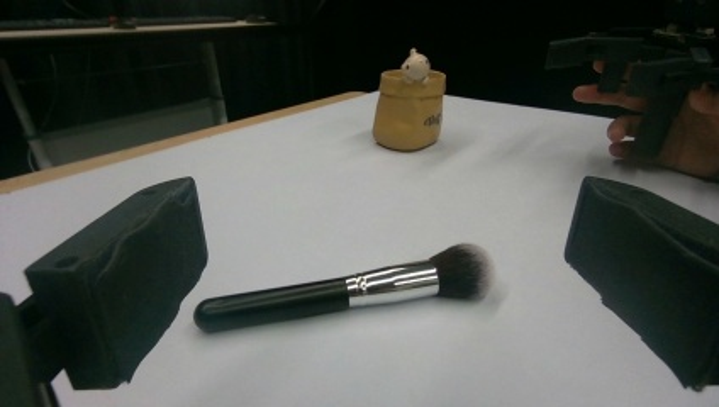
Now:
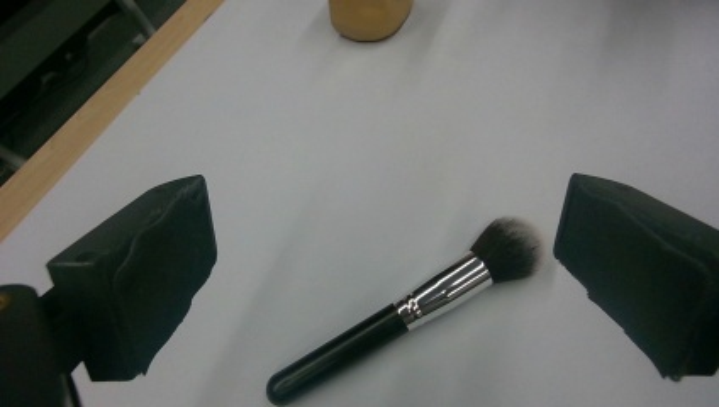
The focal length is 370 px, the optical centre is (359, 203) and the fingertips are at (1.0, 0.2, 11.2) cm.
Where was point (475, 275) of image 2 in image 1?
[425, 276]
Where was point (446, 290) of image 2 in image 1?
[395, 280]
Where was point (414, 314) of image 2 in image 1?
[359, 289]
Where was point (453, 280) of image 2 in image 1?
[404, 274]
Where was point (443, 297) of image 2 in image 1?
[390, 284]
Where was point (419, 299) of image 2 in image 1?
[369, 278]
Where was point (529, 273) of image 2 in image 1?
[475, 297]
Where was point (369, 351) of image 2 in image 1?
[305, 307]
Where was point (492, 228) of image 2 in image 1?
[455, 248]
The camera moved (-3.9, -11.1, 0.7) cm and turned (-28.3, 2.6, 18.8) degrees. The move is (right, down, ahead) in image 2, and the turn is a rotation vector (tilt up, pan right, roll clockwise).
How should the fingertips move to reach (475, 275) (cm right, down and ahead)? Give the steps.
Match in image 1: (425, 276)
Lens distortion: small
With the camera's turn undone = (425, 276) rotated by (28.3, -2.6, -18.8) degrees = (400, 69)
Parallax in y = 69 - 275 = -206 px
Pixels from centre = 69 - 203 = -134 px
Depth = (focal length · move down - pixels from centre · move ahead) / parallax = (370 · (-11.1) - (-134) · 0.7) / (-206) = (-4107 - (-93.8)) / (-206) = -4013.2 / (-206) = 19.5 cm
Right of the camera = (x - centre x) · depth / focal length = (475 - 359) · 19.5 / 370 = 6.1 cm
Down from the camera = (y - centre y) · depth / focal length = (275 - 203) · 19.5 / 370 = 3.8 cm
From the fingertips = (right, down, depth) - fingertips = (6.1, 3.8, 19.5) - (1.0, 0.2, 11.2) = (5.1, 3.6, 8.3) cm
If I closed now, would that point be between the fingertips? no
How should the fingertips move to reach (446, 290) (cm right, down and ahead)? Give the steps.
Match in image 1: (395, 280)
Lens distortion: small
With the camera's turn undone = (395, 280) rotated by (28.3, -2.6, -18.8) degrees = (371, 83)
Parallax in y = 83 - 290 = -207 px
Pixels from centre = 83 - 203 = -120 px
Depth = (focal length · move down - pixels from centre · move ahead) / parallax = (370 · (-11.1) - (-120) · 0.7) / (-207) = (-4107 - (-84)) / (-207) = -4023 / (-207) = 19.4 cm
Right of the camera = (x - centre x) · depth / focal length = (446 - 359) · 19.4 / 370 = 4.6 cm
Down from the camera = (y - centre y) · depth / focal length = (290 - 203) · 19.4 / 370 = 4.6 cm
From the fingertips = (right, down, depth) - fingertips = (4.6, 4.6, 19.4) - (1.0, 0.2, 11.2) = (3.6, 4.4, 8.2) cm
If I closed now, would that point be between the fingertips? no
